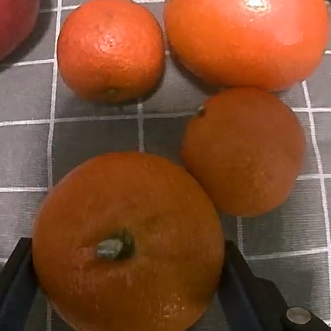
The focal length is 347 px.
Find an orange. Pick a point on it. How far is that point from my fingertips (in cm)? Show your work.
Where the fingertips would meet: pixel (129, 256), depth ~ 12.9 cm
Orange: pixel (128, 247), depth ~ 7.5 cm
Ahead = object depth - fingertip depth = 7.5 - 12.9 = -5.4 cm
Right of the fingertips ~ -0.1 cm
Down from the fingertips ~ -1.7 cm
Straight-line distance = sqrt(ahead**2 + right**2 + down**2) = sqrt((-5.4)**2 + (-0.1)**2 + (-1.7)**2) = 5.7 cm
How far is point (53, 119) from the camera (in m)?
0.147
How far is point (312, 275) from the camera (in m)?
0.117
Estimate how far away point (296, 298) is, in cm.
11.5
